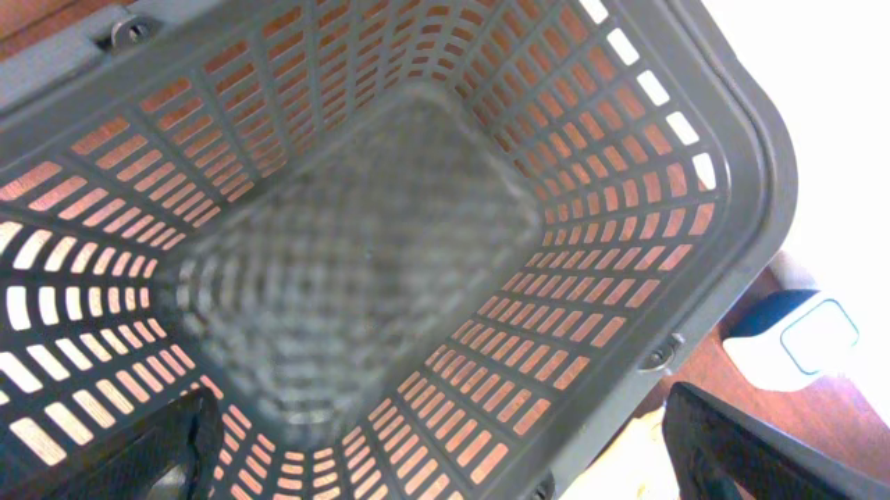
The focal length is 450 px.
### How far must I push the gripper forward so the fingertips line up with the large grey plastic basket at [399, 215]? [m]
About 0.363 m

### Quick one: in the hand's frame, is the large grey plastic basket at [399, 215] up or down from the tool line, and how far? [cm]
Down: 10.0 cm

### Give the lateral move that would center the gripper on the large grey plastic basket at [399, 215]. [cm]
Left: 4.9 cm

